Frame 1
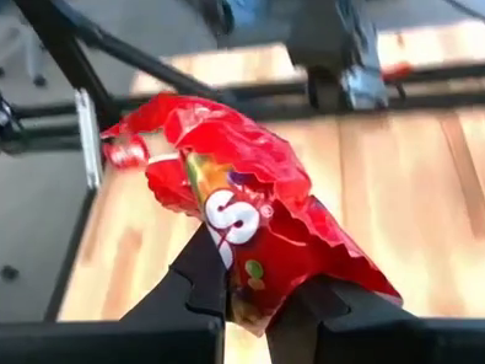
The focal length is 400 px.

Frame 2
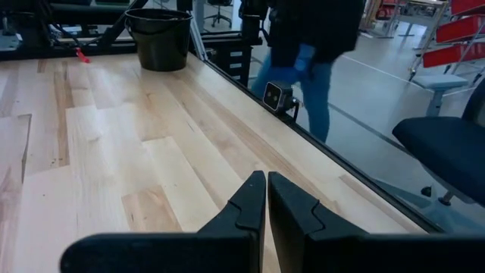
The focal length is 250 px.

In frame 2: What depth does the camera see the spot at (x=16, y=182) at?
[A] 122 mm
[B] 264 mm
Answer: B
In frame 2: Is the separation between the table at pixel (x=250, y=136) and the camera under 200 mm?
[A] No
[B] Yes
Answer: A
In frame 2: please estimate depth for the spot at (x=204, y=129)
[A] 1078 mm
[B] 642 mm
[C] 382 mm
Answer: C
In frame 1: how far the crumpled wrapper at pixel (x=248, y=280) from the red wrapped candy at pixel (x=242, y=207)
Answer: 16 mm
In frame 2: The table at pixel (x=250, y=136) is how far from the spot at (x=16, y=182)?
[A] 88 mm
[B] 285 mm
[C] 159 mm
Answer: B
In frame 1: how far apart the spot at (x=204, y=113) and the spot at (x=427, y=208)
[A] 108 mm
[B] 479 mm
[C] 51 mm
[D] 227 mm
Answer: B
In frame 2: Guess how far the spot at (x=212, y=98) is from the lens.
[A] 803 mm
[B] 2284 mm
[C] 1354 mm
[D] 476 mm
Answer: D
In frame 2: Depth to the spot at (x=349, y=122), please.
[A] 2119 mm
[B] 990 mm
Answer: A
